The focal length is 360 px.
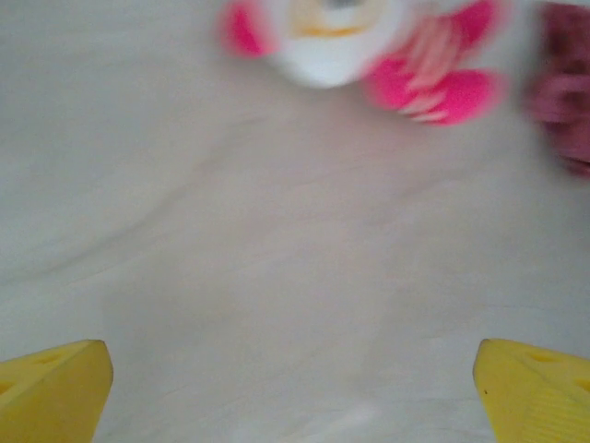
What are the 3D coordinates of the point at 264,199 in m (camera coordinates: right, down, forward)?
(-0.019, -0.017, 0.269)

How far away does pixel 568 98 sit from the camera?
0.369 metres

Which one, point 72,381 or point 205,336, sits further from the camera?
point 205,336

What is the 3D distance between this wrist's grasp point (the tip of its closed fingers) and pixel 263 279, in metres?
0.171

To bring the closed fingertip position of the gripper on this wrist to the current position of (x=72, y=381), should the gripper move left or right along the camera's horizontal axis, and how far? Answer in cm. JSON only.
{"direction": "left", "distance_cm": 4.8}

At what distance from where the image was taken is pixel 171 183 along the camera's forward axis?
0.814 ft

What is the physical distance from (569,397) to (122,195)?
9.46 inches

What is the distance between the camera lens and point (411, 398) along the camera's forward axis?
0.962ft

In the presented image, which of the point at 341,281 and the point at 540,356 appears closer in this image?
the point at 540,356

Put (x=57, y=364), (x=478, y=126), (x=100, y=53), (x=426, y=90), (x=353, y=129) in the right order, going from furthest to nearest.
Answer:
(x=478, y=126) > (x=353, y=129) > (x=426, y=90) > (x=100, y=53) > (x=57, y=364)

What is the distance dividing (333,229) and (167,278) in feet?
0.421

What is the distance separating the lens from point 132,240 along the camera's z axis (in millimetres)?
236

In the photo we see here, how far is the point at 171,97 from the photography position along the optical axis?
10.00 inches

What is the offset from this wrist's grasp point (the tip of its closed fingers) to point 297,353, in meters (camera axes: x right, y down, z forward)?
(0.005, 0.060, 0.172)

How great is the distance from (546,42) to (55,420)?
50.9 centimetres

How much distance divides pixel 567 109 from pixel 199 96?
0.371 meters

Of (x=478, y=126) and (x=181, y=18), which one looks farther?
(x=478, y=126)

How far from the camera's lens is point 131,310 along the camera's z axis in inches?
9.10

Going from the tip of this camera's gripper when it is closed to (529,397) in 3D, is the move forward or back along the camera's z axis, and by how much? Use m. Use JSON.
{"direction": "back", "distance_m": 0.019}

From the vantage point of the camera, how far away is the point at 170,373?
0.769 ft

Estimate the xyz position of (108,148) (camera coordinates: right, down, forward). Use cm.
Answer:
(-11.9, -4.9, 23.7)

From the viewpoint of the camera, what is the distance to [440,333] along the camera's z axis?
1.016ft

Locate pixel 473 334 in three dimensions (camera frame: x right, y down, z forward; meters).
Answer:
(0.165, 0.100, 0.322)

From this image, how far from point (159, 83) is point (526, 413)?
26.5cm

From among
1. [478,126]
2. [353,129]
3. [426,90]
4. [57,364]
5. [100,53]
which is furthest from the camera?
[478,126]

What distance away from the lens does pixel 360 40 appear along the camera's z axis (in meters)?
0.240

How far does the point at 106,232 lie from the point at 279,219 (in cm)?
11.8
